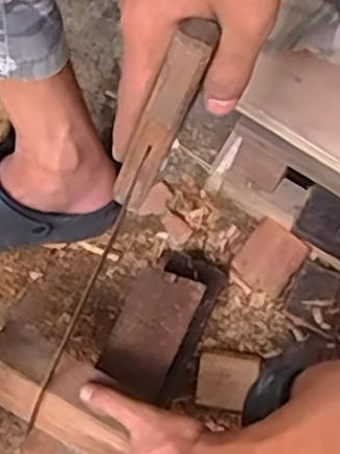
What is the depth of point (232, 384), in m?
0.69
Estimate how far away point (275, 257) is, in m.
0.73
